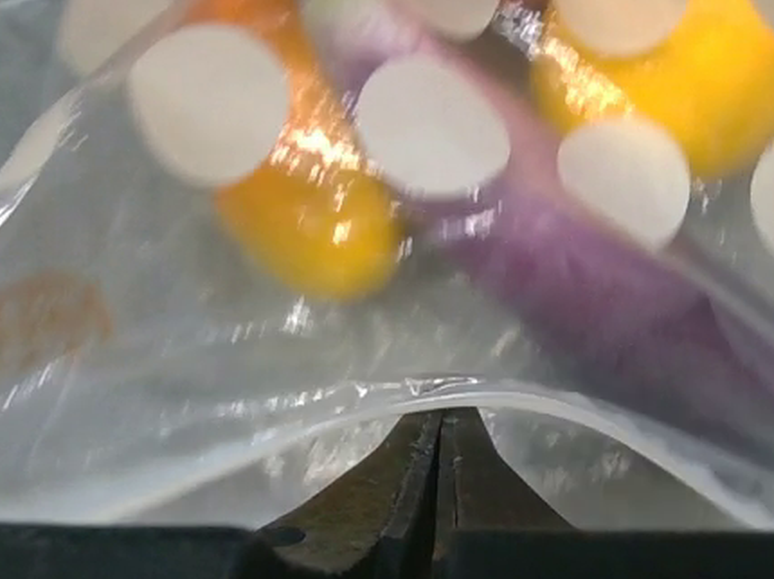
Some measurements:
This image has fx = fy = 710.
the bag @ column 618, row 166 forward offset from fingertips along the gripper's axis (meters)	0.033
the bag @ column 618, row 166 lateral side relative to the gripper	right
